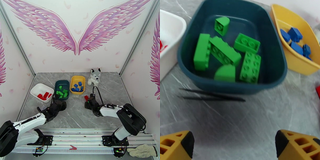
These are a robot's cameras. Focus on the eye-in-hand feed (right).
Which one is more in the foreground, the dark teal tray located at (238, 86) or the yellow tray located at (301, 64)?
a: the yellow tray
b: the dark teal tray
b
Work out how far the spot at pixel (170, 105) is from the camera's viewpoint.
a: 28.9 centimetres
b: 15.2 centimetres
c: 54.8 centimetres
b
Estimate the distance between the camera and the spot at pixel (205, 118).
a: 33.5 centimetres
b: 7.7 centimetres
c: 16.1 centimetres
d: 69.9 centimetres
c
How much more distant than the spot at pixel (202, 84) is the spot at pixel (266, 123)?
a: 3.9 centimetres
b: 2.3 centimetres
c: 6.6 centimetres
a
Estimate the true distance between the yellow tray located at (301, 64) and the dark teal tray located at (238, 86).
a: 71.6 centimetres
b: 34.3 centimetres
c: 16.4 centimetres
c
depth from camera for the spot at pixel (294, 31)
a: 99.0 centimetres
b: 53.2 centimetres
c: 184.2 centimetres
d: 28.6 centimetres
d
